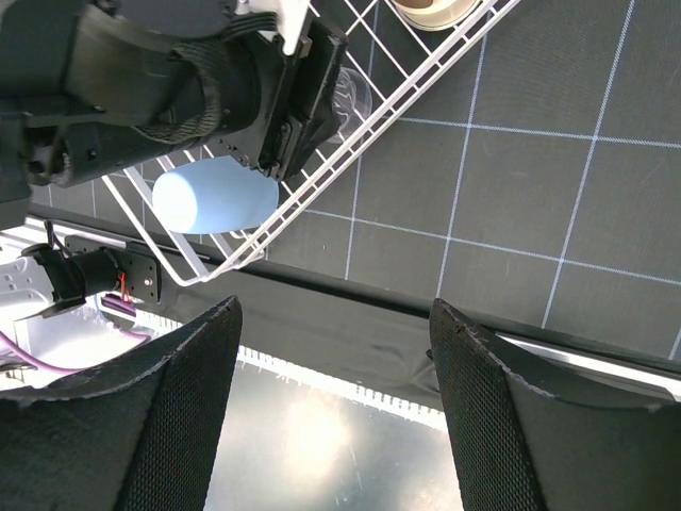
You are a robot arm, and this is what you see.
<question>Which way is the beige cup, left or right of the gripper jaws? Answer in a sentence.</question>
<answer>Aligning the TCP with the beige cup requires a shift to the right.</answer>
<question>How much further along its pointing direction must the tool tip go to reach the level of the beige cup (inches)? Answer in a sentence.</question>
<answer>The remaining forward travel before the fingers are even with the beige cup is 10.0 inches.</answer>
